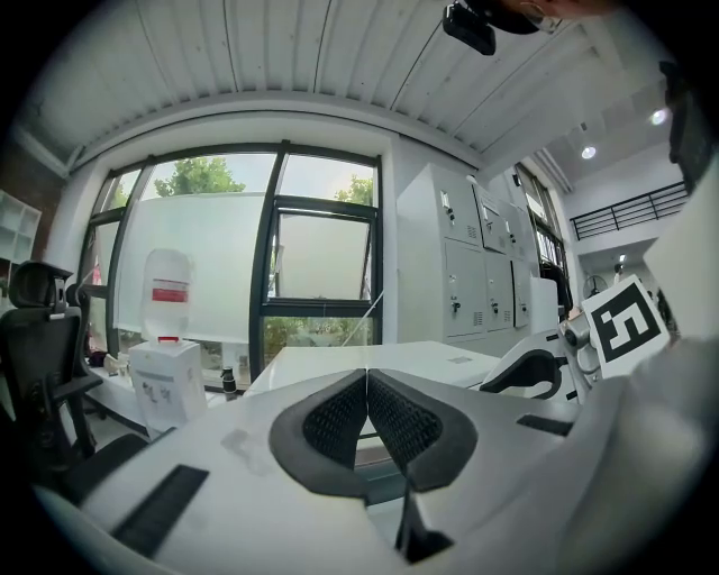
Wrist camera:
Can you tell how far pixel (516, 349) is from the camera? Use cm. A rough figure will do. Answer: 16
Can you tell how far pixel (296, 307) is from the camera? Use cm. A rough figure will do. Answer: 117
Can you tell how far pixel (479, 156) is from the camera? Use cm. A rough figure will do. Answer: 149
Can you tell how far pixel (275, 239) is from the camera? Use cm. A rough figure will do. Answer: 127
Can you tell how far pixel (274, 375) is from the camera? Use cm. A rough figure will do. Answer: 21
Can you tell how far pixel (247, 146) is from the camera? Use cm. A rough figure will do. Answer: 116
